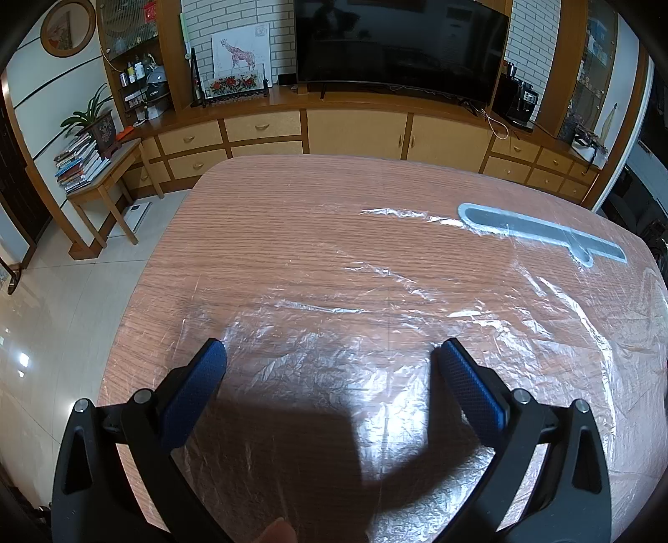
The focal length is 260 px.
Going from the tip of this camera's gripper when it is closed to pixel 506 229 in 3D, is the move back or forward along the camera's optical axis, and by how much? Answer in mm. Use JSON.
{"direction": "forward", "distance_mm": 23}

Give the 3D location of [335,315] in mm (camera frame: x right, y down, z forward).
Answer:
(2, 19, 116)

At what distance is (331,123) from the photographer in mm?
1202

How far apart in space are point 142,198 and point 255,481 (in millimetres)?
2012

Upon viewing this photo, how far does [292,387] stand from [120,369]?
3.65 inches

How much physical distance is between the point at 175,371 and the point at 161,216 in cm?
163.2

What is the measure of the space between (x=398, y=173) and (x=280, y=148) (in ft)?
4.394

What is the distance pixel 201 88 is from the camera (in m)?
1.122

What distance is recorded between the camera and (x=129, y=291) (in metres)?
1.004

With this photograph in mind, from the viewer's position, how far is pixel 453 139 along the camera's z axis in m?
1.243

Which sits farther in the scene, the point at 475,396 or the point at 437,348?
the point at 437,348

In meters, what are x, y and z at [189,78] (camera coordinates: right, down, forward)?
(-0.928, -1.282, 1.114)

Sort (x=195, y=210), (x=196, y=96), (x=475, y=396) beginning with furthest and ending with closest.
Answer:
(x=196, y=96), (x=195, y=210), (x=475, y=396)

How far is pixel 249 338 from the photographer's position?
0.353 ft

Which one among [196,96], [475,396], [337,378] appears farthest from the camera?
[196,96]

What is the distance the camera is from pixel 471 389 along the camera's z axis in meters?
0.075

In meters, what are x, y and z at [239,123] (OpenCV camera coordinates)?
(-0.502, -0.816, 1.158)

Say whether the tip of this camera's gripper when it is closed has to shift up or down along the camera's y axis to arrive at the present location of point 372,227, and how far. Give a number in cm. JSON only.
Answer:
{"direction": "up", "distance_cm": 6.2}

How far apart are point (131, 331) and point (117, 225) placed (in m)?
1.842

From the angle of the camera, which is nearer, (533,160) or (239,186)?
(239,186)

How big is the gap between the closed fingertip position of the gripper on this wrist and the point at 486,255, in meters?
0.107

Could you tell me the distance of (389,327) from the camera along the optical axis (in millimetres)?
112

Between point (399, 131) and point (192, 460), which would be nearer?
point (192, 460)

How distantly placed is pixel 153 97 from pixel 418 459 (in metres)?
2.026

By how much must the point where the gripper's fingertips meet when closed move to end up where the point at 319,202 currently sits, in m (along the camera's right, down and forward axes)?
(-0.008, -0.081, 0.030)

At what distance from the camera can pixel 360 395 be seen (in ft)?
0.311

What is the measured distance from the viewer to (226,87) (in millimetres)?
1135
